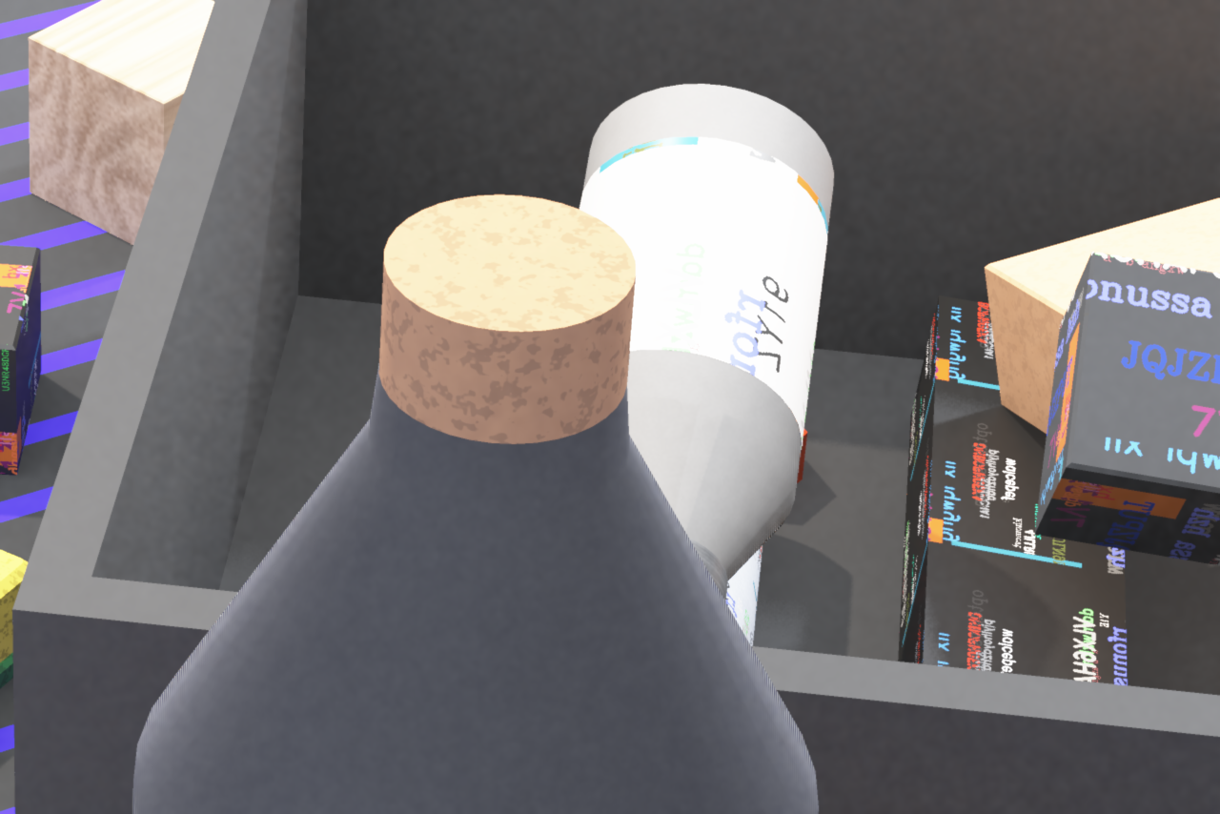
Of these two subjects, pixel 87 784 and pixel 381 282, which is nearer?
pixel 87 784

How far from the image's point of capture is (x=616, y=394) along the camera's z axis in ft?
1.720

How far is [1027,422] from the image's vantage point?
987mm

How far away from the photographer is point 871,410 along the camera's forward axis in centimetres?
105.1

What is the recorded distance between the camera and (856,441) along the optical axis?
1.040 m

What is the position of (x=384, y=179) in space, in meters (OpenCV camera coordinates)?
(-0.054, -0.055, 1.056)

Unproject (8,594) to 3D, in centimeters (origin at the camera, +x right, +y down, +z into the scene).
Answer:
(-12.8, 4.0, 93.4)

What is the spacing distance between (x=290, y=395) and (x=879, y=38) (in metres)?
0.162

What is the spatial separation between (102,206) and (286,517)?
13.3 cm

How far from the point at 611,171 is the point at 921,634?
11.8 centimetres

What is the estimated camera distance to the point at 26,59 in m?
1.167

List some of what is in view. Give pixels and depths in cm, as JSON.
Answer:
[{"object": "bottle", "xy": [718, 299], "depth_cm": 86.8}]

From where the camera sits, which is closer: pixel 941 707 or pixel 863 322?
pixel 941 707

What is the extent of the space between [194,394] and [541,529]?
0.383m

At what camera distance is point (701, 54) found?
1029 millimetres

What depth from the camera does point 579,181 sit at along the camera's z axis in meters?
1.051

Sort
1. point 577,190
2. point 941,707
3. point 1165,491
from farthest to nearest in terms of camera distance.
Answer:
point 577,190
point 1165,491
point 941,707

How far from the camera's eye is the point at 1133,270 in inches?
33.96
